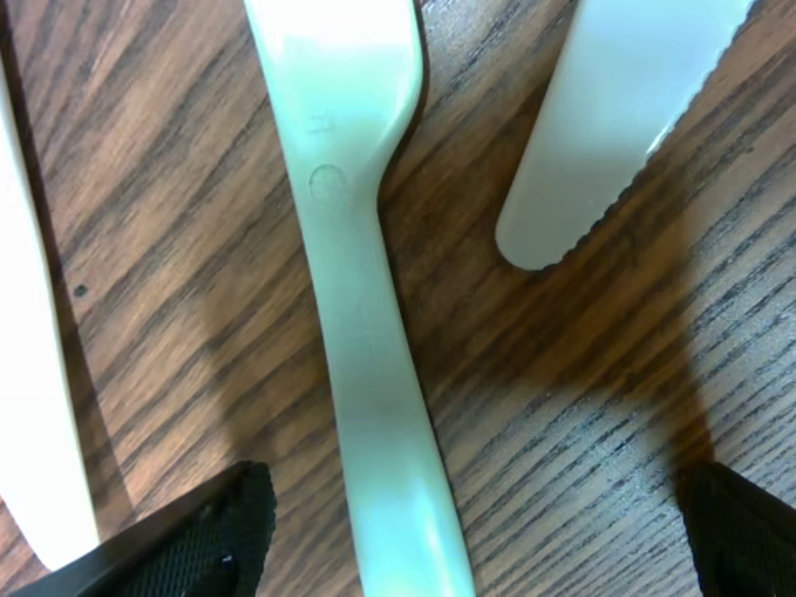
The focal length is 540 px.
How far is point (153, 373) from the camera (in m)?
0.098
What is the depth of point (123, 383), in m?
0.099
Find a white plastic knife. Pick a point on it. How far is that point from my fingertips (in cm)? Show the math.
Where the fingertips would meet: pixel (470, 494), depth ≈ 9.5 cm
White plastic knife: pixel (644, 47), depth ≈ 6.9 cm
Forward = object depth - fingertip depth = 6.9 - 9.5 = -2.6 cm
Right of the fingertips ≈ 2.3 cm
Down from the fingertips ≈ -6.7 cm
Distance = √(forward² + right² + down²) = √((-2.6)² + 2.3² + (-6.7)²) = 7.5 cm
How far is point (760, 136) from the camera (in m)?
0.075
